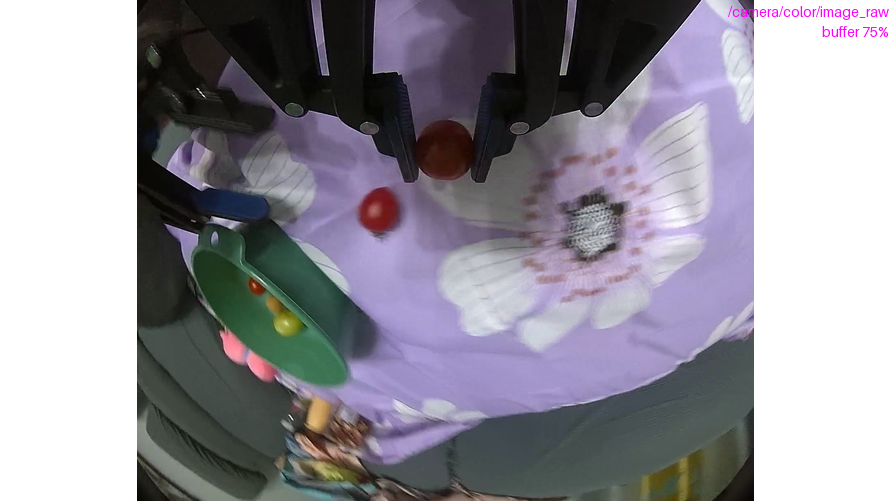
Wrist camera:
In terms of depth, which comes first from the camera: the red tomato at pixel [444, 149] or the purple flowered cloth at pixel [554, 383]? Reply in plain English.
That would be the red tomato.
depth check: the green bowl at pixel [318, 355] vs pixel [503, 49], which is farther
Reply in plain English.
Farther: the green bowl at pixel [318, 355]
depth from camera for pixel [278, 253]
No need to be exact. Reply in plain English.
Maybe 0.16 metres.
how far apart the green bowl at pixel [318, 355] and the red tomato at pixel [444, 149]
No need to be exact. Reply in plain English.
I get 0.28 metres.
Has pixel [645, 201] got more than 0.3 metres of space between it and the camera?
No
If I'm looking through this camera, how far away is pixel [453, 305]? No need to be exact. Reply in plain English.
It's roughly 0.19 metres from the lens.
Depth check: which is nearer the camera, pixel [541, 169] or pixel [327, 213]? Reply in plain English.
Pixel [541, 169].
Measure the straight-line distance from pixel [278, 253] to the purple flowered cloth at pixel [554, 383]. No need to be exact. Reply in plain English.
Estimated: 0.35 metres.
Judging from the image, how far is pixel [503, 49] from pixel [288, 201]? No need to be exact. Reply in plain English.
roughly 0.17 metres
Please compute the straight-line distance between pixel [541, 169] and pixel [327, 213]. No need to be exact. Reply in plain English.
It's about 0.15 metres.
